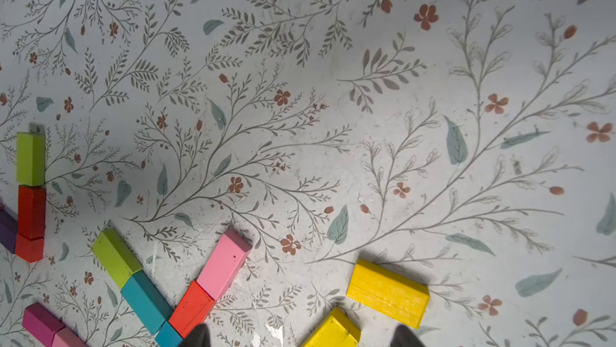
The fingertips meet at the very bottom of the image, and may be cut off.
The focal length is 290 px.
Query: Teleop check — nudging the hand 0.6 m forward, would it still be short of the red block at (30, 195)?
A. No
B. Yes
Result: A
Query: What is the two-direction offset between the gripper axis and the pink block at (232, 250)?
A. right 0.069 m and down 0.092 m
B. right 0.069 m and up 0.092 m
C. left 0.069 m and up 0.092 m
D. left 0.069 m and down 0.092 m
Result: D
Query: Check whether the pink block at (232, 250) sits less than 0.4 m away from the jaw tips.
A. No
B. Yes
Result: B
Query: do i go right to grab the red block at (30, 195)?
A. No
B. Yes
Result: A
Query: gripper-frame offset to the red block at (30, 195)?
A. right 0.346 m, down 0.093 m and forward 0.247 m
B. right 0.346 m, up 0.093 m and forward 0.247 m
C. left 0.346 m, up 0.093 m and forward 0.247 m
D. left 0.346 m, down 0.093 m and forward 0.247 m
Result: D
